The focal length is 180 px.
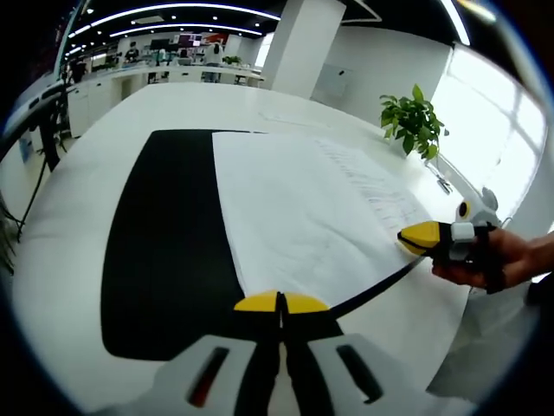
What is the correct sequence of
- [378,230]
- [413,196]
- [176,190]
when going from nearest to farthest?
[176,190] → [378,230] → [413,196]

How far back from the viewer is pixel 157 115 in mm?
297

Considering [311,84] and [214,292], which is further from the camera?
[311,84]

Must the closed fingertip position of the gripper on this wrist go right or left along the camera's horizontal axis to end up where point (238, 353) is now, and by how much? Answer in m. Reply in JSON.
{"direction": "left", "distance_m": 0.019}

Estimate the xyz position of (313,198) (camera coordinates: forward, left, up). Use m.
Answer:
(0.215, -0.041, 0.012)

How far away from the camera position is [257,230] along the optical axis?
6.30 inches

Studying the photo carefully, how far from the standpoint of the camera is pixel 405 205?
0.283 meters

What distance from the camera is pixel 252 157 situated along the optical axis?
0.816ft

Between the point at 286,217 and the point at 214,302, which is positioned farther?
the point at 286,217

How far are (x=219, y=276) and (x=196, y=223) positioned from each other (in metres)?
0.054

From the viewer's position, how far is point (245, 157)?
0.246 meters

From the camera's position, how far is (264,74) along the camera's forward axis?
7.930 ft

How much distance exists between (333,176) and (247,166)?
0.131 meters

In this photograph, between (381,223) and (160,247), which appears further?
(381,223)

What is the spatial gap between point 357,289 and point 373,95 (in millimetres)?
3027

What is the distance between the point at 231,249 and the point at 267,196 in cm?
7.7

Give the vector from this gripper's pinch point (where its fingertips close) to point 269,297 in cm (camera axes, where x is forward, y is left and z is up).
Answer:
(-1.6, 0.9, 0.5)

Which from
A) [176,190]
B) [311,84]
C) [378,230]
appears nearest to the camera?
[176,190]

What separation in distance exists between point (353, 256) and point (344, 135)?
0.492m

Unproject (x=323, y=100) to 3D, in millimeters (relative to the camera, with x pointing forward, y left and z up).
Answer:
(2986, -839, 2066)

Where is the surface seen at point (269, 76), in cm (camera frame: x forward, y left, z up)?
(231.5, 15.2, 205.2)

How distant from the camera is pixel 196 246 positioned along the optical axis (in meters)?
0.133

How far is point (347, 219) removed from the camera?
7.94 inches

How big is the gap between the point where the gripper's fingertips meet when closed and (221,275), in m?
0.048

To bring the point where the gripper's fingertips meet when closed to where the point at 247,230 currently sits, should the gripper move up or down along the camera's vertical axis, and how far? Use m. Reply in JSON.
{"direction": "up", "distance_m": 0.039}

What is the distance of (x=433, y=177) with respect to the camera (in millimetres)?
759

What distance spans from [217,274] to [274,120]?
1.320 ft
